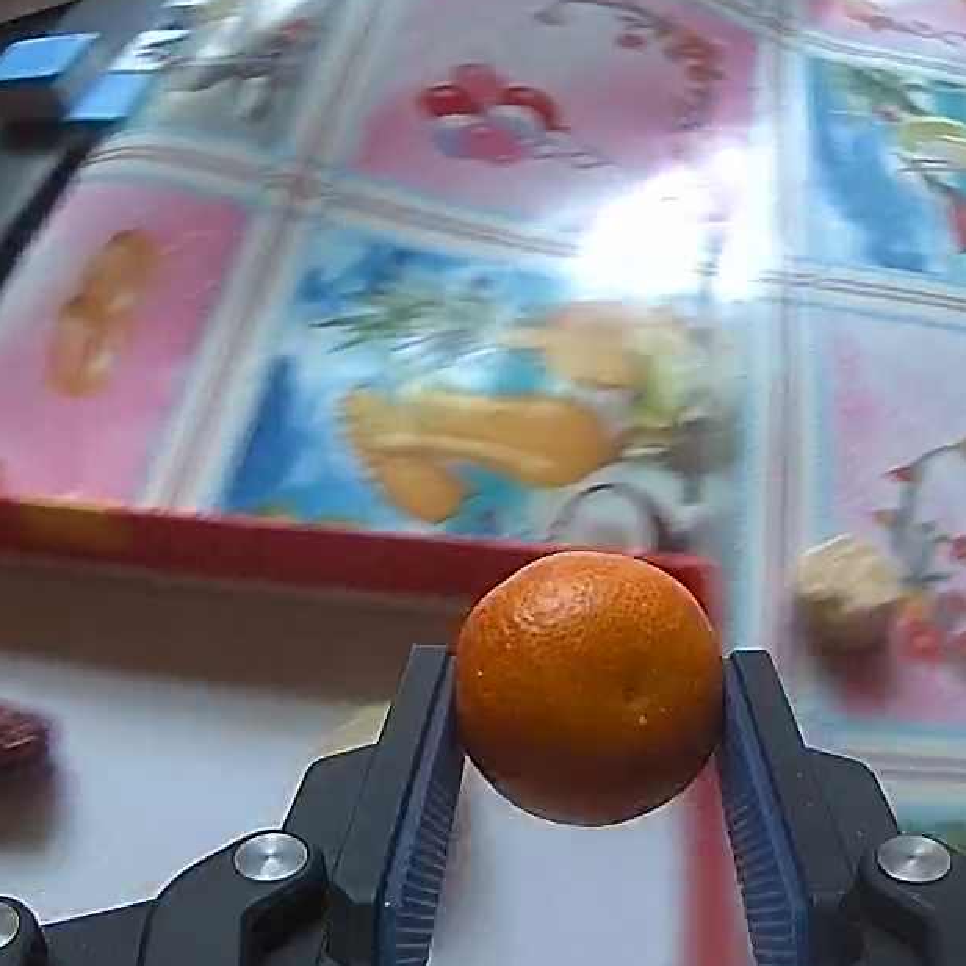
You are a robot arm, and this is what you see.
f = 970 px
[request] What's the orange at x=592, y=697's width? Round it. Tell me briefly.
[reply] About 0.03 m.
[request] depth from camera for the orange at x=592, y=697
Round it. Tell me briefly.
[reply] Maybe 0.11 m.
